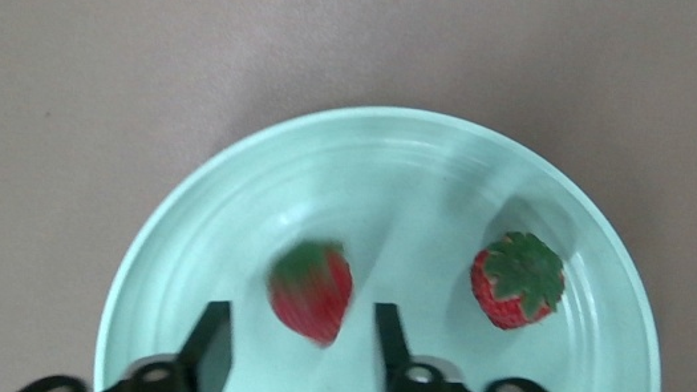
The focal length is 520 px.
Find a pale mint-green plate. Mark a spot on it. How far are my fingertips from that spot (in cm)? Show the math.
Where the fingertips would meet: pixel (301, 330), depth ≈ 16.4 cm
Pale mint-green plate: pixel (416, 189), depth ≈ 19.4 cm
Forward = object depth - fingertip depth = 19.4 - 16.4 = 3.0 cm
Right of the fingertips ≈ 4.1 cm
Down from the fingertips ≈ -4.2 cm
Distance = sqrt(forward^2 + right^2 + down^2) = sqrt(3.0^2 + 4.1^2 + (-4.2)^2) = 6.6 cm
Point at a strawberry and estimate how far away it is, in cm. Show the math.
Location: (517, 275)
Edge pixels: (481, 306), (555, 254)
Span in the image = sqrt((555 - 481)^2 + (306 - 254)^2) = 90 px
Physical span ≈ 3.2 cm
Depth = focal length * physical span / span in the image = 520 * 3.2 / 90 = 18.5 cm
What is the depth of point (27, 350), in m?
0.20
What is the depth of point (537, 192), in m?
0.18
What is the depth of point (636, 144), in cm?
19.8
